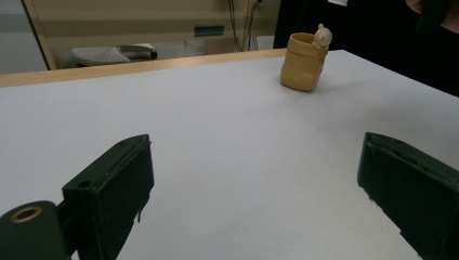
To grasp the tan pot, what opening width is needed? I need it in centimetres. About 6.0 cm.
What is the depth value of the tan pot? I need it in centimetres. Approximately 37.2 cm.
